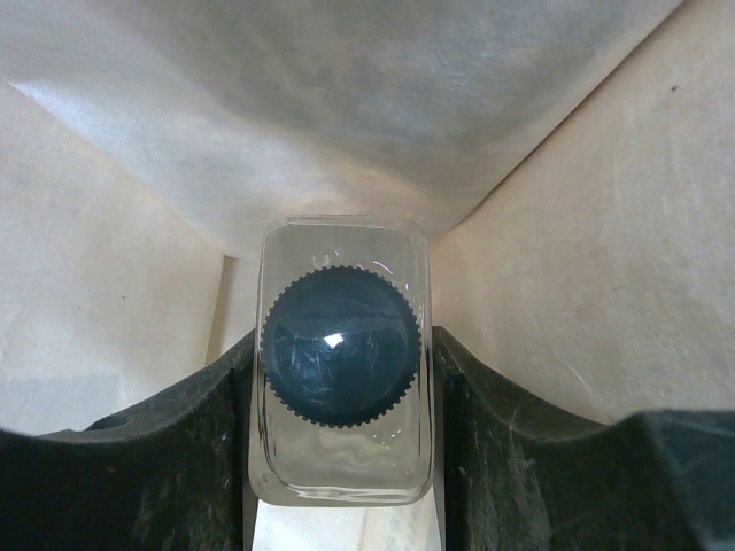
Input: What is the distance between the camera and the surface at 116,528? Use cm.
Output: Depth: 5.9 cm.
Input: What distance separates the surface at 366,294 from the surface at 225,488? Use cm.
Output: 5.1 cm or so.
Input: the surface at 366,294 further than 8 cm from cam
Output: yes
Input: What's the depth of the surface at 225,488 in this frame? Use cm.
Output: I'd estimate 9.6 cm.
